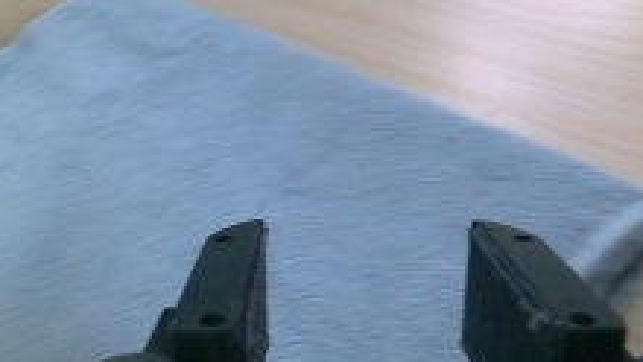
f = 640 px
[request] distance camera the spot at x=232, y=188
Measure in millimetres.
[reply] 273 millimeters
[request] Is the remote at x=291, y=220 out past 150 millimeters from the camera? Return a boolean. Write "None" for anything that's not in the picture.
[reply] None
